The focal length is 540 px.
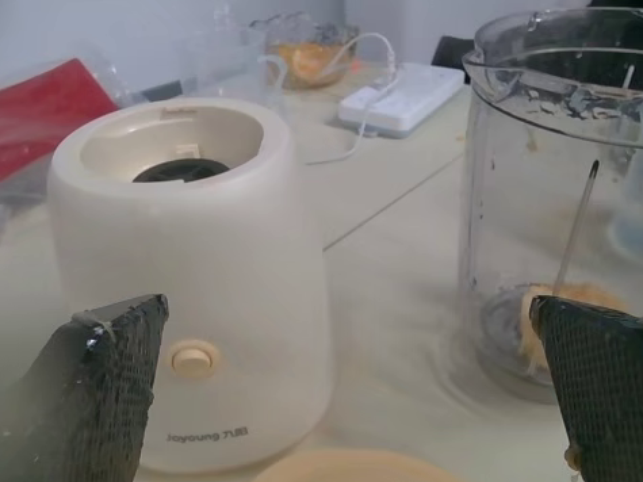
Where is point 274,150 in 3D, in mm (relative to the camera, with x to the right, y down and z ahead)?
(-20, -38, 227)

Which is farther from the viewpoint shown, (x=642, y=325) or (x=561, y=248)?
(x=561, y=248)

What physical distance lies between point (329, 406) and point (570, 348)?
0.22m

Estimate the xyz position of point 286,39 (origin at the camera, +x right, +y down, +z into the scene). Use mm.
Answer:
(-46, -263, 711)

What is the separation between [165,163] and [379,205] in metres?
0.26

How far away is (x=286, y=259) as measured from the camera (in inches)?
8.80

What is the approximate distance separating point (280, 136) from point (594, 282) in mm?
148

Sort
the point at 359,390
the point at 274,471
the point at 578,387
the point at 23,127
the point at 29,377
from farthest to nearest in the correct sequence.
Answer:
the point at 23,127, the point at 359,390, the point at 274,471, the point at 578,387, the point at 29,377

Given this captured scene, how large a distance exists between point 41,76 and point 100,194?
1.261 ft

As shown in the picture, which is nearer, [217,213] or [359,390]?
[217,213]

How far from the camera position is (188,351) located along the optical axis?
0.716 ft

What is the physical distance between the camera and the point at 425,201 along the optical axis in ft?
1.56

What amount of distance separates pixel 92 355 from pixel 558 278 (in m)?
0.21

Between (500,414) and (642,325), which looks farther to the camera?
(500,414)

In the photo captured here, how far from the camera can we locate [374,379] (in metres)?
0.31

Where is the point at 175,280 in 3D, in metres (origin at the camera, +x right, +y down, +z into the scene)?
(-0.057, 0.016, 0.207)

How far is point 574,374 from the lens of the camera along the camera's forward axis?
0.281 feet

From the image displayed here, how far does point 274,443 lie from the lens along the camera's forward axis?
24.9 cm

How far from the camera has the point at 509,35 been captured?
0.26 meters

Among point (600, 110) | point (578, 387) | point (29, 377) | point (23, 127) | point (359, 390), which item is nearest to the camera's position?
point (29, 377)

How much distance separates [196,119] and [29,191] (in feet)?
0.90

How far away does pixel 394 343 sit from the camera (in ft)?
1.10

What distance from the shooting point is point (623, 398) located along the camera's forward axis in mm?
73
